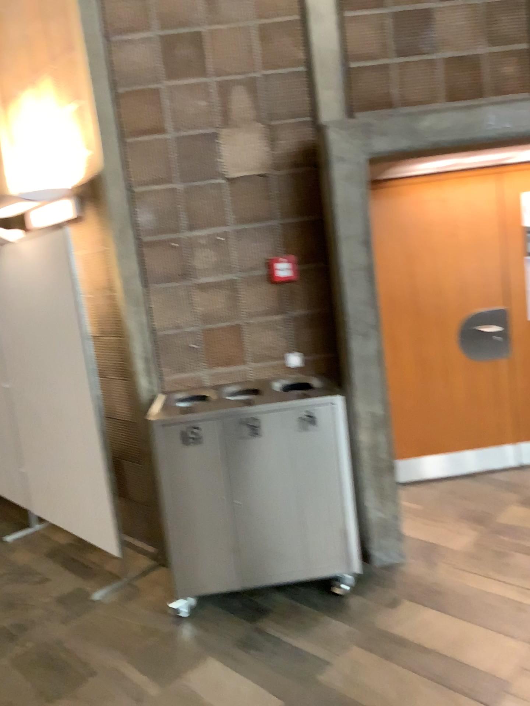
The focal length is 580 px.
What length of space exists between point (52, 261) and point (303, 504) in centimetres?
179

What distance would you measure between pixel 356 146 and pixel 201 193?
2.77 ft

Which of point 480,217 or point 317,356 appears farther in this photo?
point 480,217

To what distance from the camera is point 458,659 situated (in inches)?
89.3

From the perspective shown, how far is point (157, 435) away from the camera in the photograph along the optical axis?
266 centimetres

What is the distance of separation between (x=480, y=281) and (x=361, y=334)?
152 centimetres

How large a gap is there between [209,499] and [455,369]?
215cm

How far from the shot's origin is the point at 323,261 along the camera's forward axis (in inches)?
126

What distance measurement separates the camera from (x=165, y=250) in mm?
3141

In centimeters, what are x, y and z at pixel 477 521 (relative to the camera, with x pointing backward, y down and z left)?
(-333, 101, -122)

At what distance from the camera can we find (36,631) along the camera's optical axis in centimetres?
278

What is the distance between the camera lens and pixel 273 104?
3.08m

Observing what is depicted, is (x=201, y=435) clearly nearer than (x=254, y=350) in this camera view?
Yes

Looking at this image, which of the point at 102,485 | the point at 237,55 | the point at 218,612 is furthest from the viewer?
the point at 102,485

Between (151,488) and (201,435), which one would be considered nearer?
(201,435)

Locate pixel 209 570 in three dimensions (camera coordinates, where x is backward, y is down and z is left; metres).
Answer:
(-2.78, 1.08, 0.26)

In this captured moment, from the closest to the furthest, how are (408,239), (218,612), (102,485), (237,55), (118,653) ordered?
(118,653), (218,612), (237,55), (102,485), (408,239)

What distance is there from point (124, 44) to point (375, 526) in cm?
280

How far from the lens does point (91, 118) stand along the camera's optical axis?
299 cm

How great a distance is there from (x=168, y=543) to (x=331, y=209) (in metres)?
1.77

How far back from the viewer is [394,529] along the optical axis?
3107 millimetres

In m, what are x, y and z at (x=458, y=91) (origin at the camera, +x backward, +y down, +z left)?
(-3.13, -1.37, -1.04)

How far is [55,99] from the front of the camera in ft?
10.4
